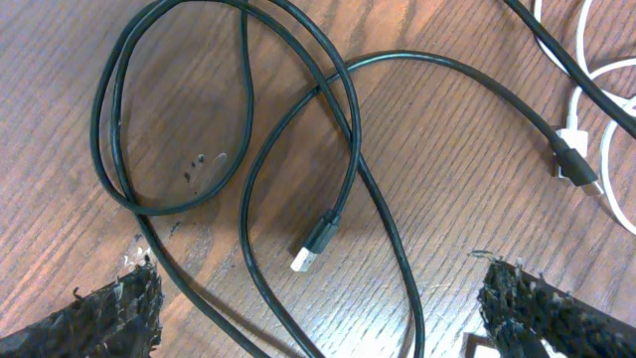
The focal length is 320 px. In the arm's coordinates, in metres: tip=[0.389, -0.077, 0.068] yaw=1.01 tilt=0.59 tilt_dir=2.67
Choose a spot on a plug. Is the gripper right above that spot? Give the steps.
Plug: at (325, 229)
Spot straight below the gripper: (323, 266)
Error right in the picture: about 0.001 m
Error up in the picture: about 0.019 m
Picture right, in the arm's axes = (cos(yaw), sin(yaw)) = (cos(1.01), sin(1.01)) = (0.532, 0.847)
Picture up, in the arm's axes = (-sin(yaw), cos(yaw)) = (-0.847, 0.532)
Move = error right * picture right + error up * picture up = 0.001 * (0.532, 0.847) + 0.019 * (-0.847, 0.532) = (-0.016, 0.011) m
Goal = tip + move = (0.389, -0.077) + (-0.016, 0.011) = (0.373, -0.066) m
Distance to move = sqrt((-0.016)^2 + 0.011^2) = 0.019 m
Lined up (within 0.02 m)? 0.019 < 0.02, so yes
